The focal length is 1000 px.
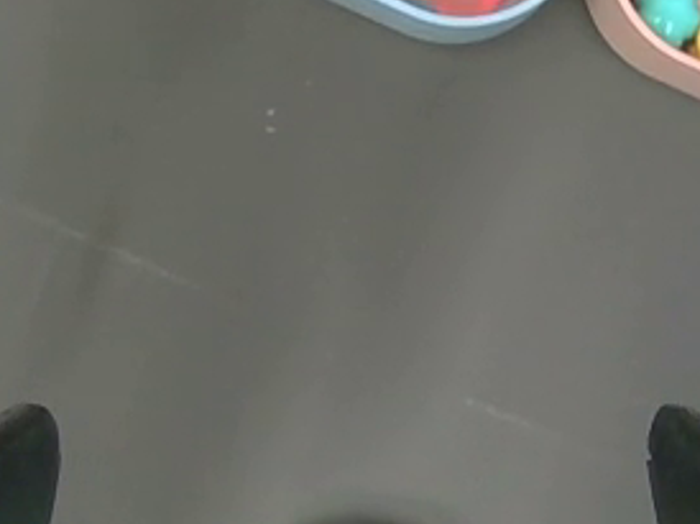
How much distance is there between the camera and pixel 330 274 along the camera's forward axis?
32.5 cm

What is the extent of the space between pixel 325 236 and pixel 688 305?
0.395ft

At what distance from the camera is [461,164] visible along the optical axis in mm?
323

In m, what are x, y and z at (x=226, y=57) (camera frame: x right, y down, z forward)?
(-0.039, -0.065, 0.323)

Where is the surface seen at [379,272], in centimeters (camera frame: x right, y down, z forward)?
(1.0, 0.3, 32.5)

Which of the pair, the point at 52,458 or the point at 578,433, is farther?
the point at 578,433

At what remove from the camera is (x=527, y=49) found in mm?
322

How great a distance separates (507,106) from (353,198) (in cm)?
5.7

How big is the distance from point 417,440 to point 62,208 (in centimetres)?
13.7

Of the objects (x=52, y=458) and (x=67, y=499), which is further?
(x=67, y=499)

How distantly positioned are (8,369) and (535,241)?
0.576 feet

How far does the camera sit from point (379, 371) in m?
0.325

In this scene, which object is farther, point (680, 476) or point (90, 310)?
point (90, 310)

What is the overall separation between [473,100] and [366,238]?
0.184 ft

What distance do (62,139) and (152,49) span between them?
0.133ft

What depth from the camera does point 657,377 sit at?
1.067ft

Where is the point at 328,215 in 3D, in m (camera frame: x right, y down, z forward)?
(-0.007, -0.015, 0.324)

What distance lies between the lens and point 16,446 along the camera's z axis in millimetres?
130

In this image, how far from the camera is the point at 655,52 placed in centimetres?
28.8

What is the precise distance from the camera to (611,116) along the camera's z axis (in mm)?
322

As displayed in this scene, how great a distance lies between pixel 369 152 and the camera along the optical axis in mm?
324
